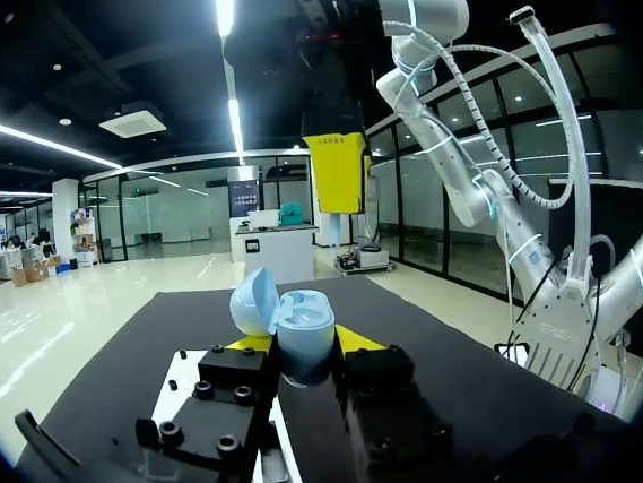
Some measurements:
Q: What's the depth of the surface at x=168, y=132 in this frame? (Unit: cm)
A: Its depth is about 334.3 cm.
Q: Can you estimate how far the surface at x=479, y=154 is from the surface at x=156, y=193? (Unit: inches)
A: I'd say 238.8 in.
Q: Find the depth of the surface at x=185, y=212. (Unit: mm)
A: Its depth is about 4646 mm.
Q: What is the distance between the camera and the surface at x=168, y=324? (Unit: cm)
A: Around 42.9 cm.
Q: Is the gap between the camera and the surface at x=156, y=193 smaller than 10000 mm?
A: Yes
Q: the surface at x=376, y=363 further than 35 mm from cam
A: Yes
